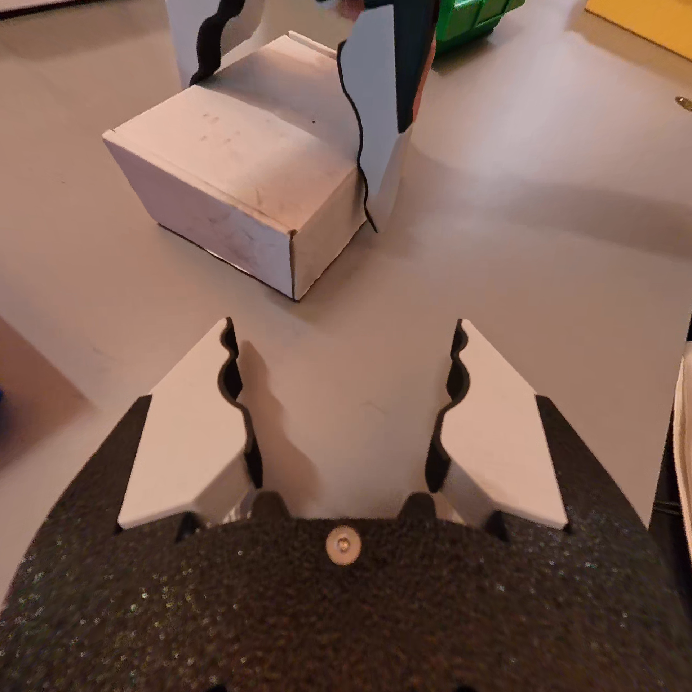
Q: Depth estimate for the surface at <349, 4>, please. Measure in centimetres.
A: 13.5 cm
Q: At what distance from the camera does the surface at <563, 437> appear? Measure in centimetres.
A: 7.4 cm
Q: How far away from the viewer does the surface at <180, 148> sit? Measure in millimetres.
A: 141 mm
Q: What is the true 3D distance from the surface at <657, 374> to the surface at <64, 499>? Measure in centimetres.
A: 31.2 cm
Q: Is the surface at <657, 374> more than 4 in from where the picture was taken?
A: Yep
